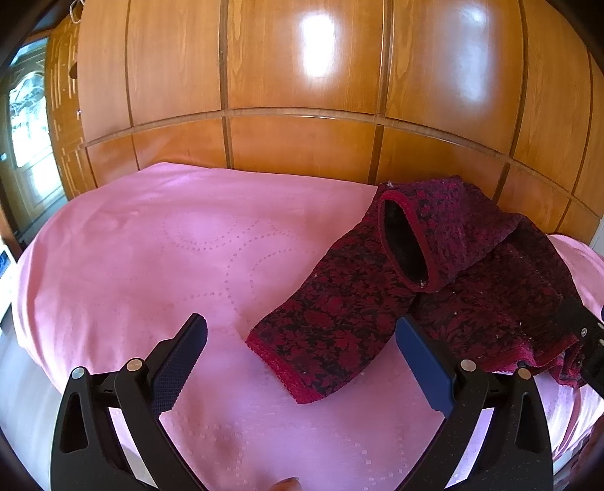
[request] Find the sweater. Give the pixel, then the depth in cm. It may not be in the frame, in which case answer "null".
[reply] <434, 272>, 16 centimetres
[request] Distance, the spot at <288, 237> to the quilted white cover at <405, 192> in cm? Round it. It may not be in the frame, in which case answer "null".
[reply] null
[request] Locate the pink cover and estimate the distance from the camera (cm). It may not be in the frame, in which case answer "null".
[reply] <151, 264>, 26 centimetres
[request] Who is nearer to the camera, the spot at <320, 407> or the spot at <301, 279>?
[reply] the spot at <320, 407>
